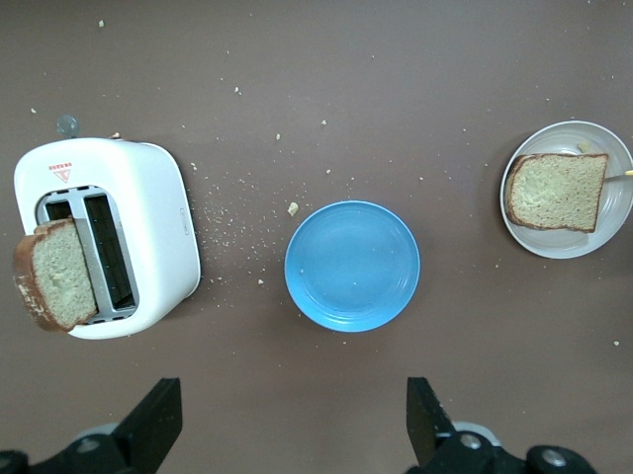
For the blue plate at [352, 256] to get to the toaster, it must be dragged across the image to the left.
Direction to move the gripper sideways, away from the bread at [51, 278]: right.
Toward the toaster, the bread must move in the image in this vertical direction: up.
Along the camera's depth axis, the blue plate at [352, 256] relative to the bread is farther.
